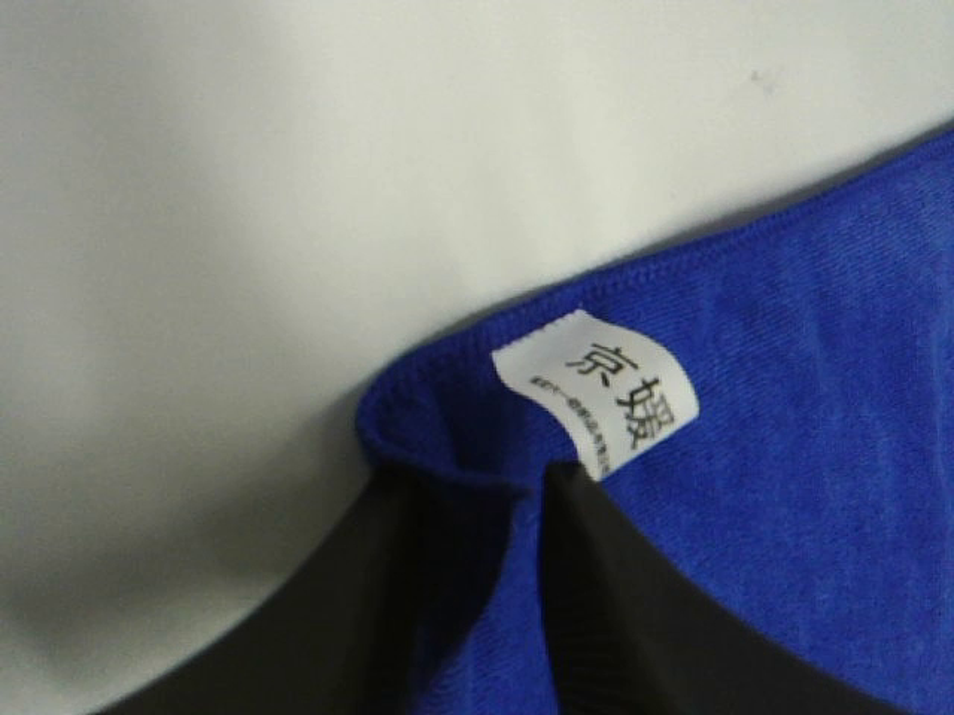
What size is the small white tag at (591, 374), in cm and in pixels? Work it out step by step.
Real size ≈ 2.9 cm
Edges: (556, 319), (643, 453)
Size in the image = sqrt((643 - 556)^2 + (453 - 319)^2) = 160 px
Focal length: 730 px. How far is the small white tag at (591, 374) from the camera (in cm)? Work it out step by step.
Depth = focal length * real size / size in the image = 730 * 2.9 / 160 = 13.2 cm
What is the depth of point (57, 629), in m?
0.101
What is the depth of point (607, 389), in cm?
12.8
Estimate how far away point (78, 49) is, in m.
0.098
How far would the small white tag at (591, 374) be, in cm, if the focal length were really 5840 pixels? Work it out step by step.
Depth = focal length * real size / size in the image = 5840 * 2.9 / 160 = 105.8 cm
